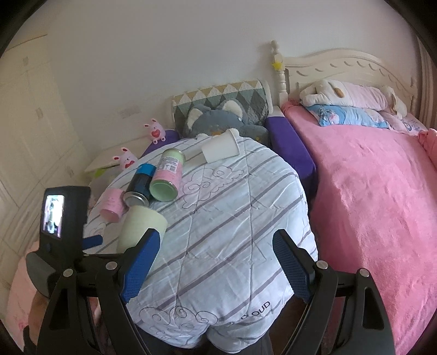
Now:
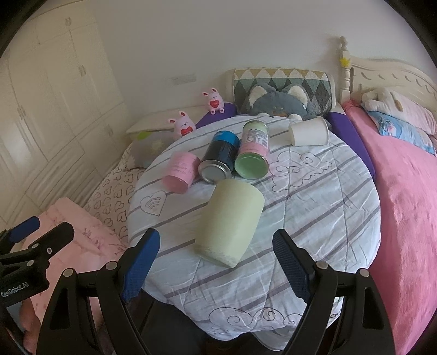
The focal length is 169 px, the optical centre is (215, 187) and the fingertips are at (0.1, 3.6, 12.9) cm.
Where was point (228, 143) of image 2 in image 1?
[144, 175]
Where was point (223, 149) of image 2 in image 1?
[140, 180]
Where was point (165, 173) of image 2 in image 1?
[101, 208]
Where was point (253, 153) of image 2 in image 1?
[160, 180]
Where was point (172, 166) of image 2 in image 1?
[105, 201]
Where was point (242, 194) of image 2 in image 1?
[141, 216]
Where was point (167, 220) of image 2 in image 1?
[106, 245]
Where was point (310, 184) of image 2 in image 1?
[217, 195]
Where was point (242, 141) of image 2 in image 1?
[155, 171]
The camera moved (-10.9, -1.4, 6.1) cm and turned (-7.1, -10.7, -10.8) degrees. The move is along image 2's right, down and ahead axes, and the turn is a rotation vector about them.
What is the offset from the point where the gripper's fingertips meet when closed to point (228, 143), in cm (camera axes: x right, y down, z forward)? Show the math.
In image 1: (144, 175)
Lens distortion: too large to triangulate
Depth by eye ~ 33.2 cm
Right of the camera ~ 2.6 cm
Down from the camera ~ -8.8 cm
Offset = (right, down, depth) - fingertips = (2.6, -8.8, 33.2) - (0.1, 3.6, 12.9) = (2.5, -12.4, 20.3) cm
If I closed now, would that point be between the fingertips? no
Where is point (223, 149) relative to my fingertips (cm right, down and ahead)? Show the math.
In image 1: (140, 180)
Lens distortion: too large to triangulate
Depth by eye ~ 31.6 cm
Right of the camera ~ 1.6 cm
Down from the camera ~ -7.3 cm
Offset = (right, down, depth) - fingertips = (1.6, -7.3, 31.6) - (0.1, 3.6, 12.9) = (1.5, -10.9, 18.7) cm
If I closed now, would that point be between the fingertips? no
